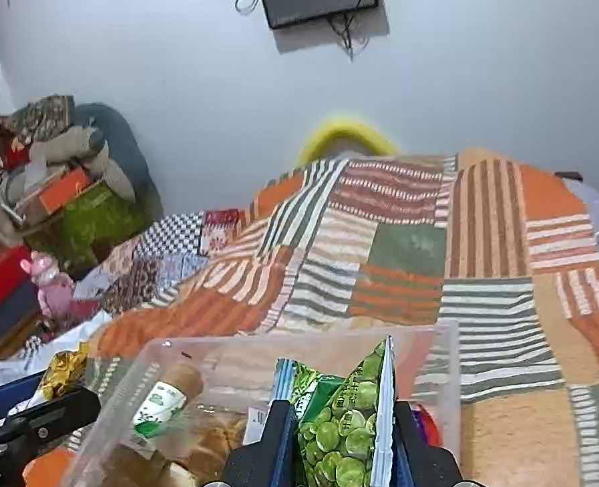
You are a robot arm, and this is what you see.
green bag (x, y) ... (349, 459)
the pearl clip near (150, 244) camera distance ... can't see any pearl clip
